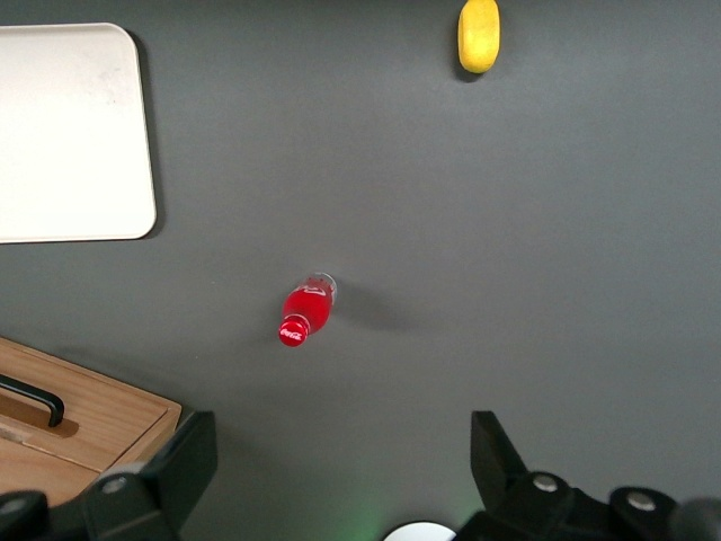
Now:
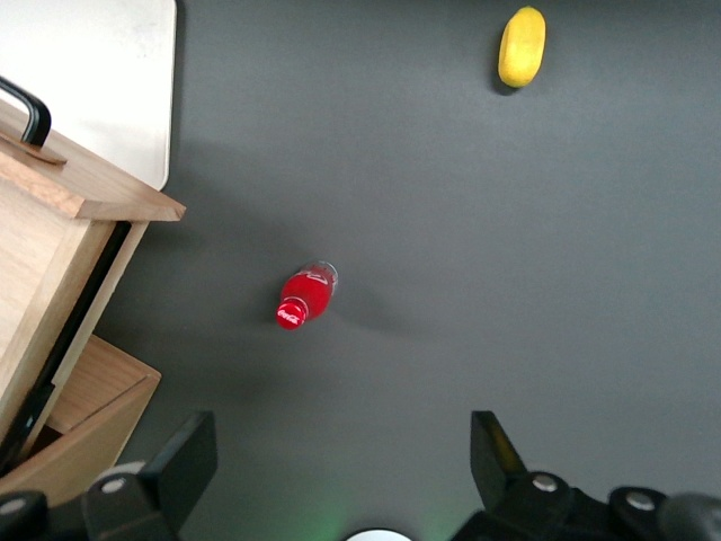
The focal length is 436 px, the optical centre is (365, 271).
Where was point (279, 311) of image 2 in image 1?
[282, 330]
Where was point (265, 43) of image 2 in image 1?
[228, 69]
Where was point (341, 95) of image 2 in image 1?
[310, 108]
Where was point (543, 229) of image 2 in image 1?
[529, 206]
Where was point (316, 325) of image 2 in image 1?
[321, 335]
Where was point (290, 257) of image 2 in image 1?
[286, 273]
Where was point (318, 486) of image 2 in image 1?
[350, 490]
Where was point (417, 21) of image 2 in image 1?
[372, 24]
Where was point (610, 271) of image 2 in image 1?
[601, 237]
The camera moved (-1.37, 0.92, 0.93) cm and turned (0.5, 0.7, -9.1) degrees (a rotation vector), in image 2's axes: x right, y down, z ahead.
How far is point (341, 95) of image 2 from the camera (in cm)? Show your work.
Same point in image 1: (310, 108)
Lens distortion: small
Corrected for the turn = (310, 108) rotated by (-0.5, -0.7, 9.1) degrees = (331, 105)
Shift in x = 331 - 341 = -10 px
Pixels from centre = 331 - 365 = -34 px
Depth = (focal length × move right - pixels from centre × move ahead) / shift = (436 × (-1.37) - (-34) × 0.93) / (-10) = (-597.32 - (-31.62)) / (-10) = -565.7 / (-10) = 56.6 cm
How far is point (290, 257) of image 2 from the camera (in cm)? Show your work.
Same point in image 1: (286, 273)
Lens distortion: small
Corrected for the turn = (286, 273) rotated by (-0.5, -0.7, 9.1) degrees = (281, 264)
Shift in x = 281 - 290 = -9 px, too small to triangulate
Depth ≈ 59.7 cm
